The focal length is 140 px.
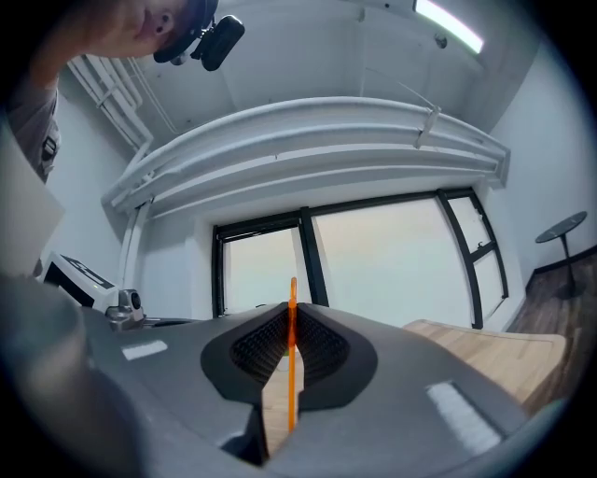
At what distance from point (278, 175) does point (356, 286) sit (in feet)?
3.56

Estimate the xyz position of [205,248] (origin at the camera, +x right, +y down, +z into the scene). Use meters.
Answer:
(-0.794, 0.097, 1.078)

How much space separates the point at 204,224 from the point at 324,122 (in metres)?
1.22

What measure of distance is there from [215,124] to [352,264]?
135.0 centimetres

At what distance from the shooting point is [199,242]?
39.51 inches

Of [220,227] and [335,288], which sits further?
[220,227]

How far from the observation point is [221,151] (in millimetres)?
785

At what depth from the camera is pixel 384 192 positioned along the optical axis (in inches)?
46.25

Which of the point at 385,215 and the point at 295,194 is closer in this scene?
the point at 295,194

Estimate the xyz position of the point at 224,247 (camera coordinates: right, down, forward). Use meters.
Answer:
(-0.697, 0.098, 1.235)

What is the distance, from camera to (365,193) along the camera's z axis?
1155 millimetres

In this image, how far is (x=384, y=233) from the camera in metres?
1.16

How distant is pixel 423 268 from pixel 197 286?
187.0 centimetres

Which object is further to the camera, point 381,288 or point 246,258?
point 246,258

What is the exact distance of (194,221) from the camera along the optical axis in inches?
39.69

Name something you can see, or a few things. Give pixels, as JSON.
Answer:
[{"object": "stick", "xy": [292, 364]}]

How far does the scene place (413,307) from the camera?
0.91 meters

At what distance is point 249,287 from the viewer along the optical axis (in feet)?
3.62
